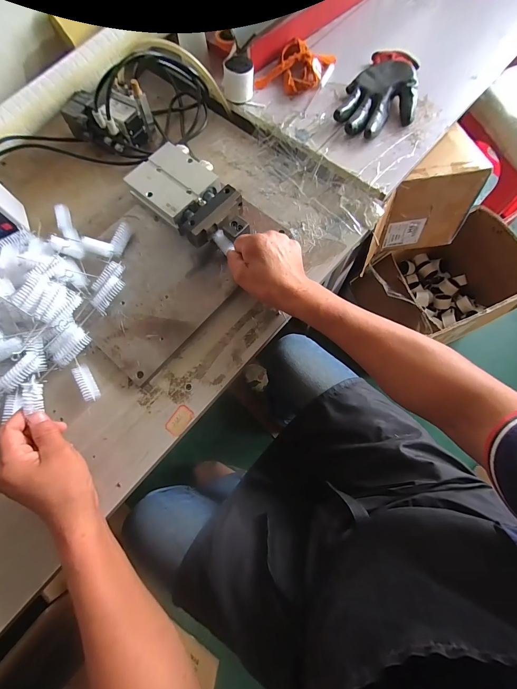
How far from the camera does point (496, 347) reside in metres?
1.205

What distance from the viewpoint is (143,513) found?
1.699ft

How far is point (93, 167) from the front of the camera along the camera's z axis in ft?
1.716

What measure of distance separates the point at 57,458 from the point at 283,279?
0.322 m

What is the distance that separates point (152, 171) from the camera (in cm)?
44.6

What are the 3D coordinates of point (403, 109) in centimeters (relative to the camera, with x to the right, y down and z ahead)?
(24.7, -40.0, 49.9)

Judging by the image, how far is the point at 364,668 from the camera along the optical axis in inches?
6.99

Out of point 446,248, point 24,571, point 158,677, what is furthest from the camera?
point 446,248

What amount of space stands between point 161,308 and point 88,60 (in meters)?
0.441

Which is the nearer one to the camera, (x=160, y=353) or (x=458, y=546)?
(x=458, y=546)

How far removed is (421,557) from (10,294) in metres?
0.544

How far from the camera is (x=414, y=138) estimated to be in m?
0.490

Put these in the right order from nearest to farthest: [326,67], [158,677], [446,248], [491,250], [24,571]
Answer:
1. [158,677]
2. [24,571]
3. [326,67]
4. [491,250]
5. [446,248]

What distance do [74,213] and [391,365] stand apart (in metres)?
0.541

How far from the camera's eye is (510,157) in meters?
0.879

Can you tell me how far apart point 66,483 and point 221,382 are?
7.90 inches

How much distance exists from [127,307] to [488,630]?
1.533 feet

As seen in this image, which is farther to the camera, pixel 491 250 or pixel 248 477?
pixel 491 250

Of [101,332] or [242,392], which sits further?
[242,392]

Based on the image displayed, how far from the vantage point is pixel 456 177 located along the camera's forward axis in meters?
0.632

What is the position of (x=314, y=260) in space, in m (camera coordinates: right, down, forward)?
(0.085, -0.129, 0.448)

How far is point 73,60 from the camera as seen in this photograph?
0.476 meters

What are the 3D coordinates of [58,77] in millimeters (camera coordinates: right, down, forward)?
(-324, -433, 475)
